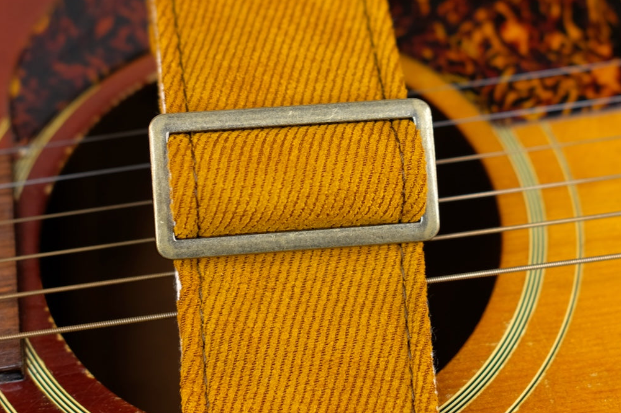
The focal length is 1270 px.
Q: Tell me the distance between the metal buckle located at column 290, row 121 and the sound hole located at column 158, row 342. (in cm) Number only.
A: 6.0
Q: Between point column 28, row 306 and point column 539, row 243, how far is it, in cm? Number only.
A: 11.1
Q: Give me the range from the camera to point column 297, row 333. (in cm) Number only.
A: 25.6
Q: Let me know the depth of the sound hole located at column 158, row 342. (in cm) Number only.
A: 27.8
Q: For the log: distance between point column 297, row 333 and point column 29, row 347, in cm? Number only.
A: 5.8
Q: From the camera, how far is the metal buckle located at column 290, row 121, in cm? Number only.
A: 25.9
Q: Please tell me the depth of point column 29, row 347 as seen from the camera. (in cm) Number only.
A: 26.7
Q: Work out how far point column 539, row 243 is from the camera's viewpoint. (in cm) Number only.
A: 28.0
